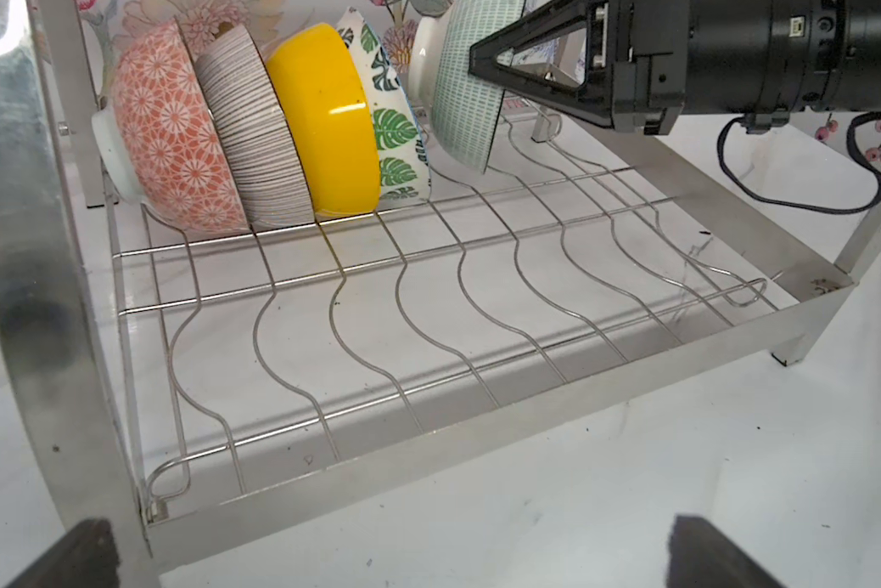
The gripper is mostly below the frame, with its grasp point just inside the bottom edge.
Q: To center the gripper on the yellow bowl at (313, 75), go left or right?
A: Left.
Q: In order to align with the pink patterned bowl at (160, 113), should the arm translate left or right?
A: Left.
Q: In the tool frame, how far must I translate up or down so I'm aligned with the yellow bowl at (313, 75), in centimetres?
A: 2.1 centimetres up.
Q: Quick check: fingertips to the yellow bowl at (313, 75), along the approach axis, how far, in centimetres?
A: Around 24.0 centimetres.
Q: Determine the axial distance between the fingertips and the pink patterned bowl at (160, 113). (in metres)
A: Around 0.199 metres.
